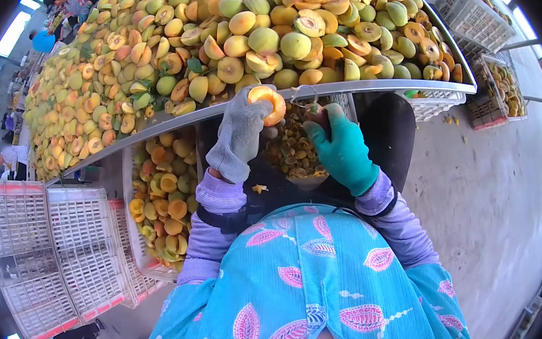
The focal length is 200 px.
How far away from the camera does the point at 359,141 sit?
26.2cm

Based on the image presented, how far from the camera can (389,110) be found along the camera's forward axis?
367 mm

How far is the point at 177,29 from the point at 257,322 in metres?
0.621

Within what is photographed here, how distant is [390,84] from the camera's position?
344 mm

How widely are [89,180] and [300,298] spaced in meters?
1.413

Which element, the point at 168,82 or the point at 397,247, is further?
the point at 168,82

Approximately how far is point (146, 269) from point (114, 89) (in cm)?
64.5

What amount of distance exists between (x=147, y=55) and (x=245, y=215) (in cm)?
48.8

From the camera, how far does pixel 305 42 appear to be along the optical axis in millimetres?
322

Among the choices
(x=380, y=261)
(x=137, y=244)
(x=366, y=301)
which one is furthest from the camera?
(x=137, y=244)

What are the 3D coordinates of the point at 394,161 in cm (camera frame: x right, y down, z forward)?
(26.4, -1.9, 36.5)

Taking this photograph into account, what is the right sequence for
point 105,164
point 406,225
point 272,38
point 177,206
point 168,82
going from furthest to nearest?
point 105,164 > point 177,206 > point 168,82 > point 272,38 > point 406,225

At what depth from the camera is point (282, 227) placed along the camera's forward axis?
262 mm

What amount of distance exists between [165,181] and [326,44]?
0.565 meters

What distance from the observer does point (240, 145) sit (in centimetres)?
26.8

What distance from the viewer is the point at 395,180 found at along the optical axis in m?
0.369

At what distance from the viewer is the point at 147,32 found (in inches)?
15.50

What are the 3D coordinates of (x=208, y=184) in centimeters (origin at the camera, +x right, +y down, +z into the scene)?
(-9.1, 2.1, 28.1)

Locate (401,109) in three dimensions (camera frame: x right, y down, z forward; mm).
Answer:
(289, -136, 357)

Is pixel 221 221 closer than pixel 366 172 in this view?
No

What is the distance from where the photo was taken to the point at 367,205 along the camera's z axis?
25.6cm

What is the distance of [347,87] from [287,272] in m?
0.342
